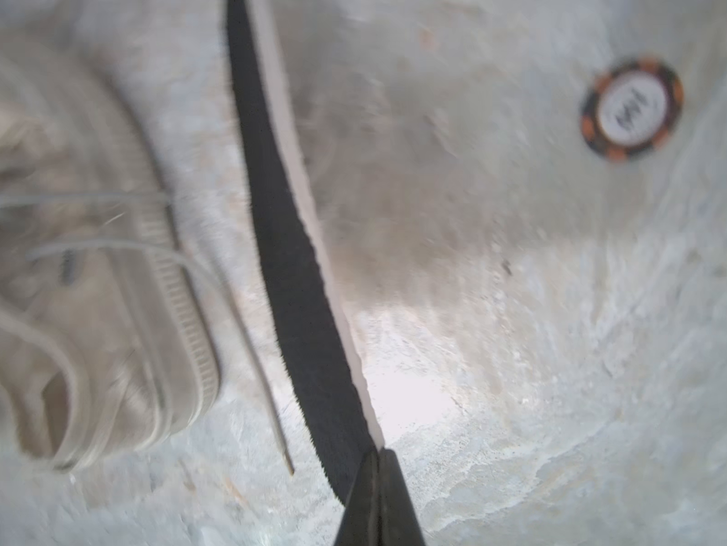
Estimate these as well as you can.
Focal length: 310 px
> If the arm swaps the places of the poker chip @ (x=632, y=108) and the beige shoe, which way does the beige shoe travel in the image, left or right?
Right.
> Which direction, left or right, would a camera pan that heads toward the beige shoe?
Left.
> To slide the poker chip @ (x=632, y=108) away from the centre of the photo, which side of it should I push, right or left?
Left.
